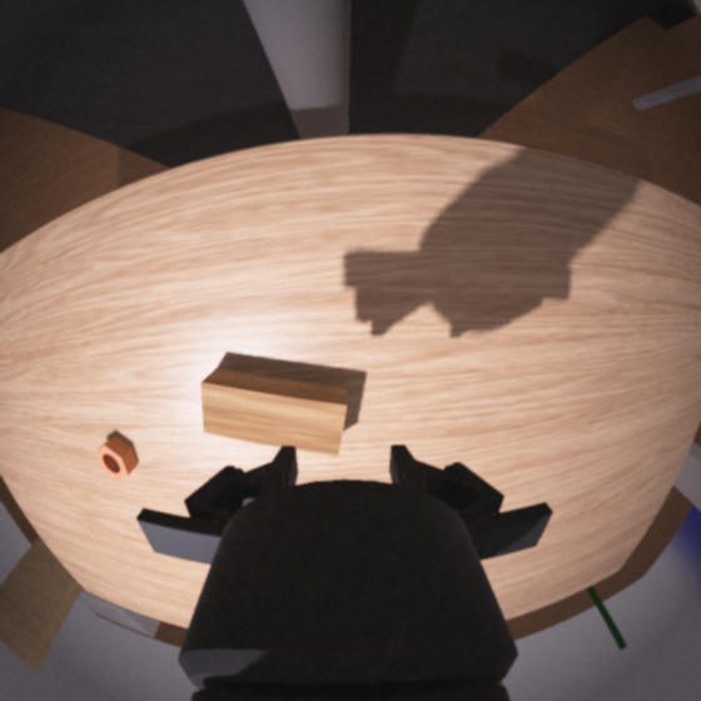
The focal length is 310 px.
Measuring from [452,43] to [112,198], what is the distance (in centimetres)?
61.5

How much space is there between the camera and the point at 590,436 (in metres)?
0.21

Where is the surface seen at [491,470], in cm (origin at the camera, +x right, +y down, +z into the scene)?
(11.0, 9.4, 21.3)

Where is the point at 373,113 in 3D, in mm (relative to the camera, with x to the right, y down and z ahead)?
(65, -663, 686)

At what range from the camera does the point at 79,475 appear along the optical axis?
219 mm

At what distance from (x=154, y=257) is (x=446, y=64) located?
0.68 metres

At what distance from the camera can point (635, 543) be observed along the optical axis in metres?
0.29

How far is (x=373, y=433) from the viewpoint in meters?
0.20

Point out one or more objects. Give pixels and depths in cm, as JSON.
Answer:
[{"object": "block", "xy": [273, 411], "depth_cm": 16.7}, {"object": "nut", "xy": [120, 453], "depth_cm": 19.1}]

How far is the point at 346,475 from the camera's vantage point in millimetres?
210

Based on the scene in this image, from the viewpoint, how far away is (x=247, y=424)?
0.558 ft

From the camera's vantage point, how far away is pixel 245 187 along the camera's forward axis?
15.3cm

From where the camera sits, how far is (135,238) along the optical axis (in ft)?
0.52

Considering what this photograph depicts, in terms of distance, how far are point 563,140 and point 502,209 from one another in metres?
1.40

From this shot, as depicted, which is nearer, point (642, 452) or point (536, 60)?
point (642, 452)

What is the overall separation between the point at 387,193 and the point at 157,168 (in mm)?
1300

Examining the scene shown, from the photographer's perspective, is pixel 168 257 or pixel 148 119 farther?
pixel 148 119

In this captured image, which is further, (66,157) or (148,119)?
(66,157)
